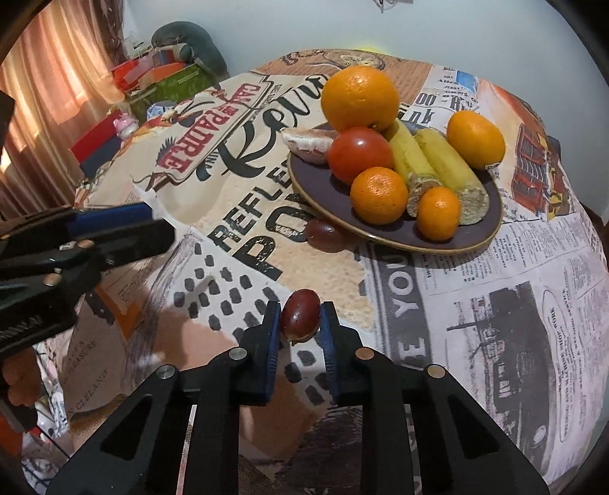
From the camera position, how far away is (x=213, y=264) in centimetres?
15.8

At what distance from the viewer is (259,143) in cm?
23.2

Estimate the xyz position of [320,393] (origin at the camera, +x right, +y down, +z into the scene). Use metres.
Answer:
(0.012, 0.070, 0.102)

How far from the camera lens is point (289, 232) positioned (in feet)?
0.545

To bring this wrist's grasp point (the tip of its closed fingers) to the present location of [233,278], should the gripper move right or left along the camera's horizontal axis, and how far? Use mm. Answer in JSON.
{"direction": "left", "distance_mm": 43}

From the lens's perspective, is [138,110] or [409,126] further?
[138,110]

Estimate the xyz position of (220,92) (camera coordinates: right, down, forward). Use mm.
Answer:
(-132, -274, 320)

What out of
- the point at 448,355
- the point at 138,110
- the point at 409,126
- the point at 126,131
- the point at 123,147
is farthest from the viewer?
the point at 138,110

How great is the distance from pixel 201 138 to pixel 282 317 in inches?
10.03

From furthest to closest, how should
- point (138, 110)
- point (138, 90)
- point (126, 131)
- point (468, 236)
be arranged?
1. point (138, 110)
2. point (138, 90)
3. point (126, 131)
4. point (468, 236)

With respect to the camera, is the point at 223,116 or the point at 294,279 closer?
the point at 294,279

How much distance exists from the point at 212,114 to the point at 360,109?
0.752 feet

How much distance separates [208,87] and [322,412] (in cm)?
168.1

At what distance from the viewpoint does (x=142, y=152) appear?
10.03 inches

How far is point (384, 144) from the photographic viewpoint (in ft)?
0.482

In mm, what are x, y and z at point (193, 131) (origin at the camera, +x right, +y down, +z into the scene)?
(-135, -156, 255)

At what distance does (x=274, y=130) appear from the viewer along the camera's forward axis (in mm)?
243

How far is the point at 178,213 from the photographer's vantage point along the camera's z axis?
0.201 metres

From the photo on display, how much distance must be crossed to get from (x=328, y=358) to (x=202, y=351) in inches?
3.10

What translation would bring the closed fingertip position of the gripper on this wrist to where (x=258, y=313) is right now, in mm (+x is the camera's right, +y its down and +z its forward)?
(-24, -1, 4)

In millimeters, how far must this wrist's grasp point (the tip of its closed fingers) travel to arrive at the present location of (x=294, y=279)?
25

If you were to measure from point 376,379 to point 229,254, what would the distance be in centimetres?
12.9

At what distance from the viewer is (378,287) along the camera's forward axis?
132mm

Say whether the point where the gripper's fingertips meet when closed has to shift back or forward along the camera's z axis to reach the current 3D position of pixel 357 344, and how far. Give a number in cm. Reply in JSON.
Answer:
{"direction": "back", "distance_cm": 4.4}

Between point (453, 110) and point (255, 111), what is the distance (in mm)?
298

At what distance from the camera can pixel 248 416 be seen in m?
0.097

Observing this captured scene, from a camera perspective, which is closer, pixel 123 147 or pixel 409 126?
pixel 409 126
